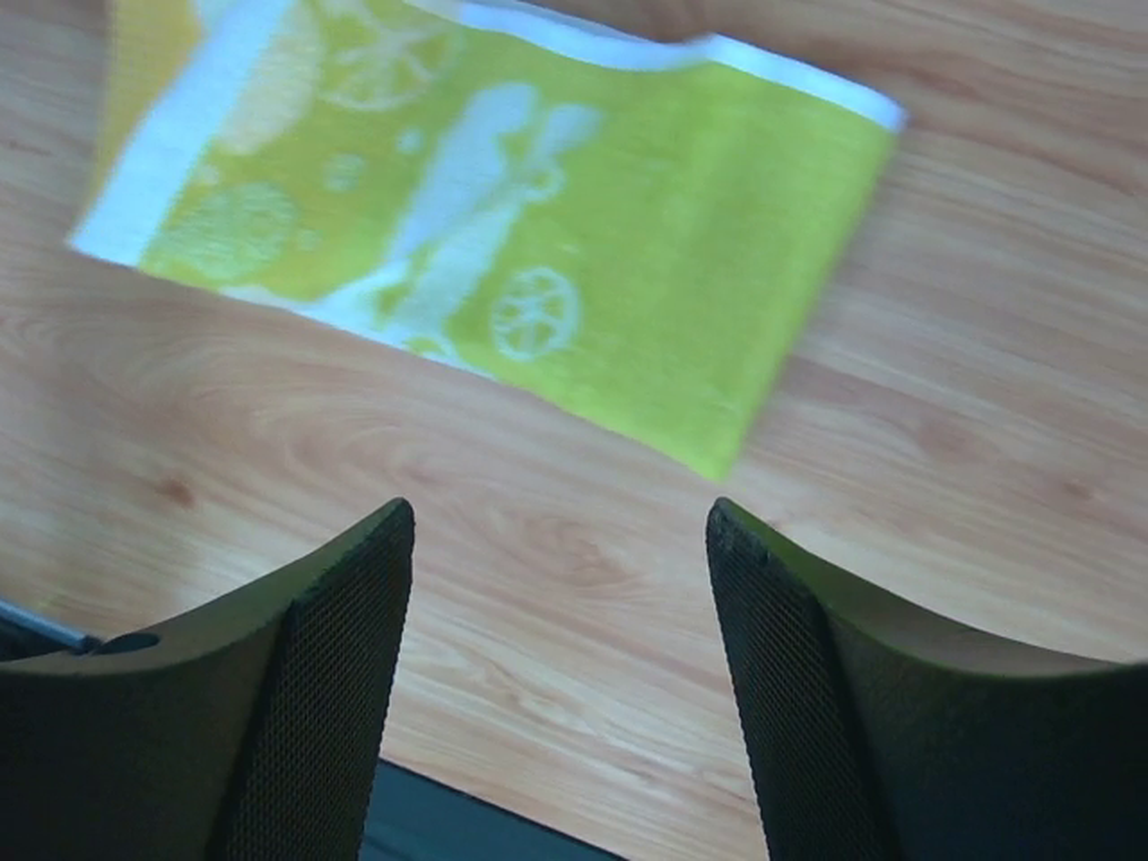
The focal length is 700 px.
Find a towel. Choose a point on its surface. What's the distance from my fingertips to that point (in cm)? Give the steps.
Where the fingertips would meet: pixel (561, 522), depth ≈ 14.9 cm
Towel: pixel (600, 219), depth ≈ 22.5 cm
Forward = object depth - fingertip depth = 22.5 - 14.9 = 7.6 cm
Right of the fingertips ≈ 1.2 cm
Down from the fingertips ≈ -8.8 cm
Distance = sqrt(forward^2 + right^2 + down^2) = sqrt(7.6^2 + 1.2^2 + (-8.8)^2) = 11.7 cm
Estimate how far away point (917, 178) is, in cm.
21.5
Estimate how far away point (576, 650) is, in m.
0.31
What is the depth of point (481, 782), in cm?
35.4
